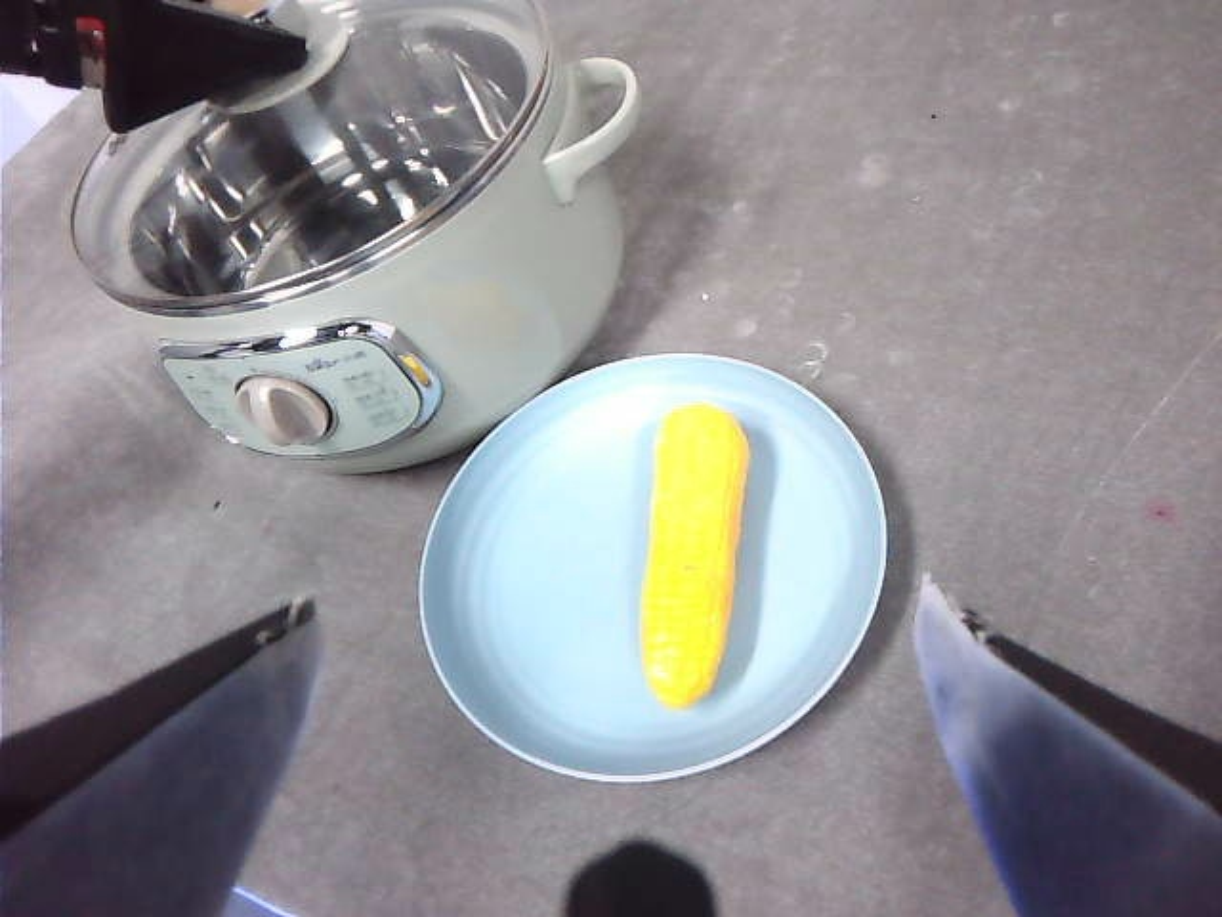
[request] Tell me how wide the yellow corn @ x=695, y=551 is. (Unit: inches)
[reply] 1.4 in.
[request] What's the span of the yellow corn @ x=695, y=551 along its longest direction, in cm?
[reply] 12.9 cm.
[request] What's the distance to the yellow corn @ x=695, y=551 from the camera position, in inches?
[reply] 13.3 in.
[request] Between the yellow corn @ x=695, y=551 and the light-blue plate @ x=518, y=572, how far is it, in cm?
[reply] 9.5 cm.
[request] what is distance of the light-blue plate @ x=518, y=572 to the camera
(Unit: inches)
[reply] 15.4 in.
